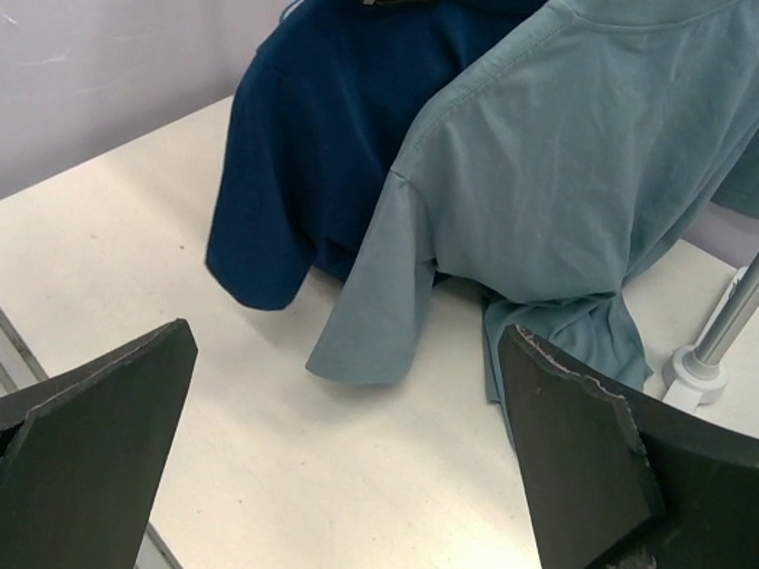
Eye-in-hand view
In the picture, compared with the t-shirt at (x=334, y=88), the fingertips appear lower.
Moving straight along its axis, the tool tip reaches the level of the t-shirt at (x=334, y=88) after 292 mm.
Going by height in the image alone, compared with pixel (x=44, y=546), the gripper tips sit higher.
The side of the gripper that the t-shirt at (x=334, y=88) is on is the left.
